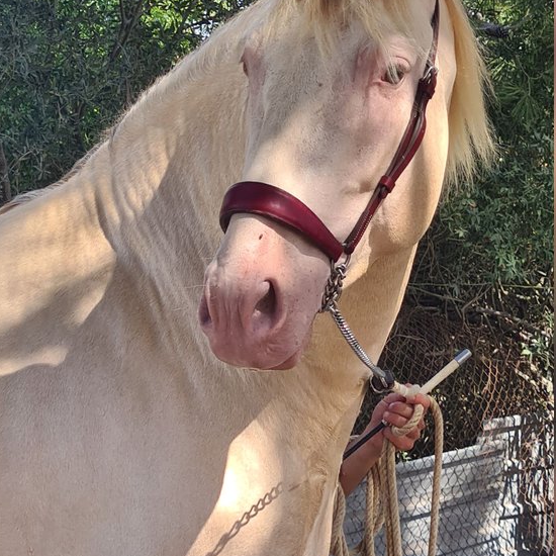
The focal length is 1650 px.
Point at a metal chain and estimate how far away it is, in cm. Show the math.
Position in the image: (333, 310)
Opposite edges: (330, 268), (381, 392)
Apparent span = √((381 - 330)² + (392 - 268)²) = 134 px
Actual span ≈ 18.0 cm
Depth = focal length · actual span / apparent span = 1650 · 18.0 / 134 = 221.6 cm
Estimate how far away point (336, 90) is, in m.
2.16
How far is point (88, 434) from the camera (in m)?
2.27
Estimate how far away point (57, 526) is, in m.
2.26
